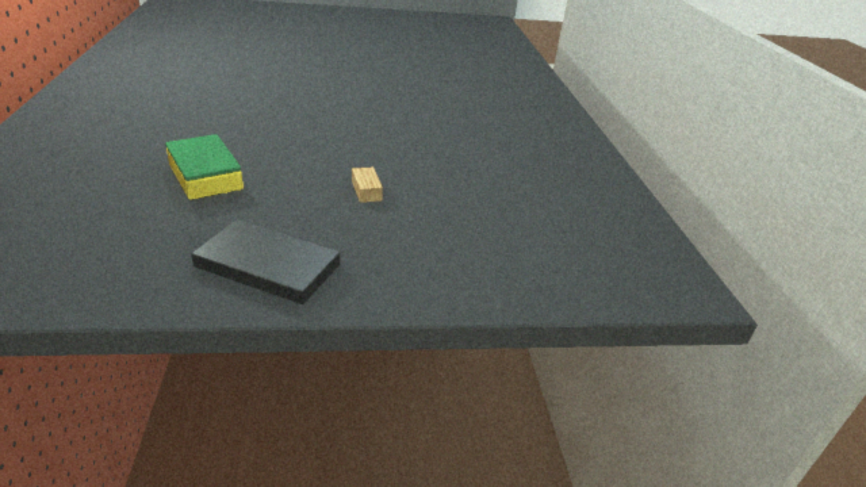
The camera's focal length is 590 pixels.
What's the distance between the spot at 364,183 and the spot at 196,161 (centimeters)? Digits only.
18.9
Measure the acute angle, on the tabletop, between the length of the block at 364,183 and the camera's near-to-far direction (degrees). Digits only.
20
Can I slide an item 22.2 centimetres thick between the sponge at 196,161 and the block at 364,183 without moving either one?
no
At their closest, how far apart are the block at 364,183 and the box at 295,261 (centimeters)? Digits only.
11.5
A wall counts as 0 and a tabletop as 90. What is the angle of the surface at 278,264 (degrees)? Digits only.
90
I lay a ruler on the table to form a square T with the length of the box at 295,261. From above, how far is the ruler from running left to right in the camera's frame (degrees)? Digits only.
72
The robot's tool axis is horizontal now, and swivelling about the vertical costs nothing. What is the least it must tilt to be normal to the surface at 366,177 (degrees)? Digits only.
89
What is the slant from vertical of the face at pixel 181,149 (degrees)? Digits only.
90
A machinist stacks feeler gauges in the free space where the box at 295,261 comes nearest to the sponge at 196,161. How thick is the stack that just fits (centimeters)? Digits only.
8.1
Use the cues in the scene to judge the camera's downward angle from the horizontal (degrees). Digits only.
35
